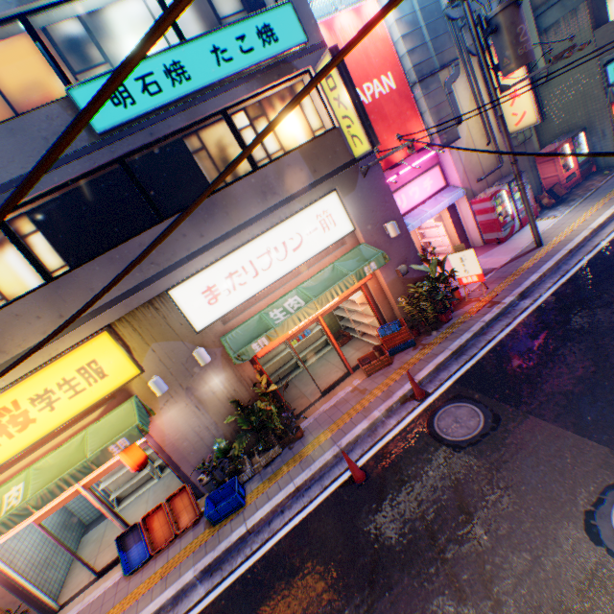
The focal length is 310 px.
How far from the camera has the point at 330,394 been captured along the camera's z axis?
982 centimetres

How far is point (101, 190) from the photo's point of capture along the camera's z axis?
7.41m

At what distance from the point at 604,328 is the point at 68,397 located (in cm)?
1245

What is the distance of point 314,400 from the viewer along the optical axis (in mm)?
9992

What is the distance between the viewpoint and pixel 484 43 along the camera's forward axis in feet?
29.3

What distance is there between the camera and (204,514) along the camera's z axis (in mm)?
7492

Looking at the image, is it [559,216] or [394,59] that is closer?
[394,59]

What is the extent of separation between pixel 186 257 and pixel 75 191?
291cm

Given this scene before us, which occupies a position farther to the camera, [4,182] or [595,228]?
[595,228]

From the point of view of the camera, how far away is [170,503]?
27.2ft

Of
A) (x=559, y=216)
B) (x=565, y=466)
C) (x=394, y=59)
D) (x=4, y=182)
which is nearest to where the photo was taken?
(x=565, y=466)

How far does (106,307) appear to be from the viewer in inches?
281

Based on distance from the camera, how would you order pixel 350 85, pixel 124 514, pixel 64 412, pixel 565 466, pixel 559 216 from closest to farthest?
pixel 565 466 → pixel 64 412 → pixel 350 85 → pixel 124 514 → pixel 559 216

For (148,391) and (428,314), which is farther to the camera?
(428,314)

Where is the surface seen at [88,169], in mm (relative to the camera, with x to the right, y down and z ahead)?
(-4790, -3022, 6738)

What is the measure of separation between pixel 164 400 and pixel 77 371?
2.09 m

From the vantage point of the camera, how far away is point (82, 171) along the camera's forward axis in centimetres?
670

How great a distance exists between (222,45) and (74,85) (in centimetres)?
339

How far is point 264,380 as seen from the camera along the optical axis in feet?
29.0

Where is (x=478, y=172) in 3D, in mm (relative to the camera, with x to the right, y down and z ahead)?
(7269, -5722, 13031)

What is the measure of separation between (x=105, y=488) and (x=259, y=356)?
766 cm

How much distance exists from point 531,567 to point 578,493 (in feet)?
4.44

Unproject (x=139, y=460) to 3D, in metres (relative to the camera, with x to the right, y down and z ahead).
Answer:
(-4.19, 3.85, 7.68)
